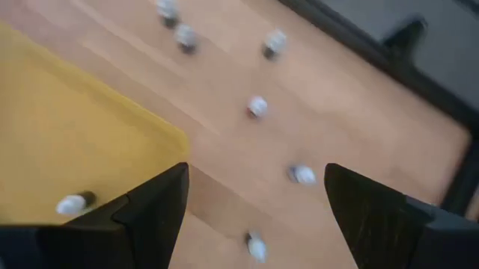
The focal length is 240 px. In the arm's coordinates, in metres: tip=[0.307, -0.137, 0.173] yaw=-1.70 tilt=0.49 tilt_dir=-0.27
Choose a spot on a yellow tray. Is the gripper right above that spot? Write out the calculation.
Yellow tray: pixel (85, 141)
Spot straight below the gripper: (236, 169)
Gap right in the picture ≈ -0.174 m
Gap up in the picture ≈ 0.032 m
Picture right, in the arm's axes = (cos(yaw), sin(yaw)) = (cos(-1.70), sin(-1.70)) = (-0.129, -0.992)
Picture up, in the arm's axes = (-sin(yaw), cos(yaw)) = (0.992, -0.129)
Move = gap right · picture right + gap up · picture up = -0.174 · (-0.129, -0.992) + 0.032 · (0.992, -0.129) = (0.054, 0.168) m
Target = tip + move = (0.307, -0.137) + (0.054, 0.168) = (0.361, 0.031) m
Length of the move = √(0.054² + 0.168²) = 0.176 m
Lined up (within 0.02 m)? 0.176 ≥ 0.02, so no
